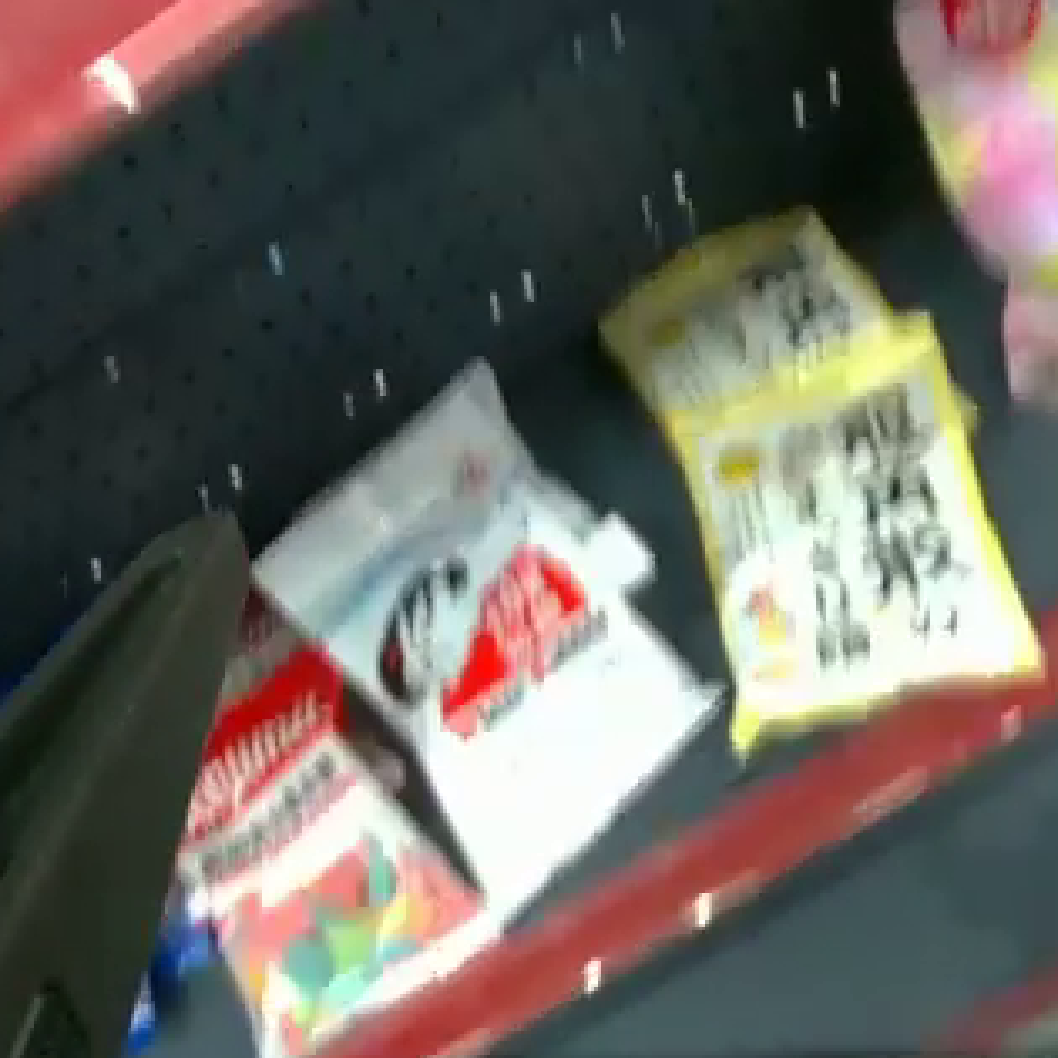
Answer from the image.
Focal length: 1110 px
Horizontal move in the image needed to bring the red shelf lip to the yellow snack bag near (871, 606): right.
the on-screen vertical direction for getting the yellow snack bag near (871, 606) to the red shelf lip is down
